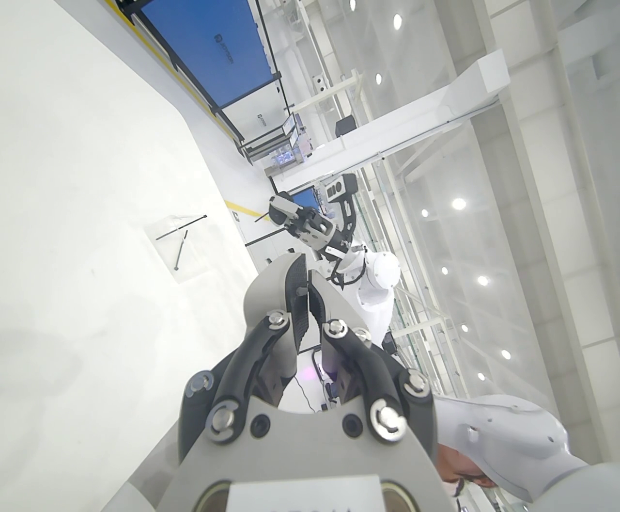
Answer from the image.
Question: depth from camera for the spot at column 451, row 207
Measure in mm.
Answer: The depth is 3493 millimeters.

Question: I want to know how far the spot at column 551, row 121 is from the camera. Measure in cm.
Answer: It's roughly 235.1 centimeters from the lens.

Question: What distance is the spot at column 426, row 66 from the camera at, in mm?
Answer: 3005 millimeters.

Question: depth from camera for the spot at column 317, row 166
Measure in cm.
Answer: Looks like 309.1 centimeters.

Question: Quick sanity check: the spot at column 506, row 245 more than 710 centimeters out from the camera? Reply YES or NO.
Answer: NO

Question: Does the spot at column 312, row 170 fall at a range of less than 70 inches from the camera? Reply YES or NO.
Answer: NO

